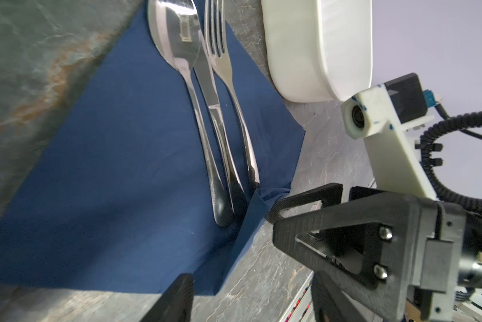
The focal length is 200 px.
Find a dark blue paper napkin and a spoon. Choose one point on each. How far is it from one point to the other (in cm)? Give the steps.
Dark blue paper napkin: at (106, 223), depth ≈ 11.2 cm
Spoon: at (174, 24), depth ≈ 13.2 cm
Gap across the image ≈ 12.4 cm
Depth gap = 13.2 - 11.2 = 2.0 cm
Distance = √(gap across the image² + depth gap²) = √(12.4² + 2.0²) = 12.6 cm
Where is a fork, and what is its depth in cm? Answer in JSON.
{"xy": [215, 21], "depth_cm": 15.9}
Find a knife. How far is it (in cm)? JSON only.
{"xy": [203, 67], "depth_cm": 15.3}
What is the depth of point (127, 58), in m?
0.116
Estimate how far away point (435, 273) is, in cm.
10.7
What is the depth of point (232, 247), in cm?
17.5
